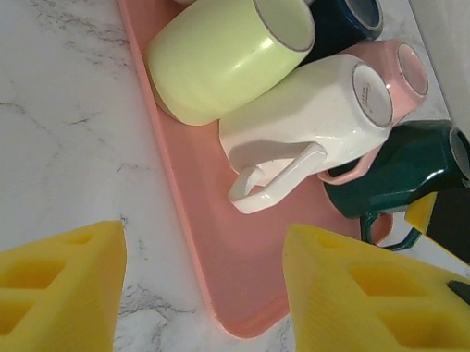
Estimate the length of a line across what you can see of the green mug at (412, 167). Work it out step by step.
Real span ≈ 12.4 cm
Edge pixels: (341, 212), (464, 135)
Apparent span = √((464 - 341)² + (212 - 135)²) = 145 px
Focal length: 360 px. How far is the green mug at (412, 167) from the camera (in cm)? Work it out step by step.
Distance = focal length · real span / apparent span = 360 · 12.4 / 145 = 30.8 cm
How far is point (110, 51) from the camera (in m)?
0.262
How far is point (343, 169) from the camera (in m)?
0.320
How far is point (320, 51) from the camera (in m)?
0.342
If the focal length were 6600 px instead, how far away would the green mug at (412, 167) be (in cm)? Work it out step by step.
Distance = focal length · real span / apparent span = 6600 · 12.4 / 145 = 564.4 cm
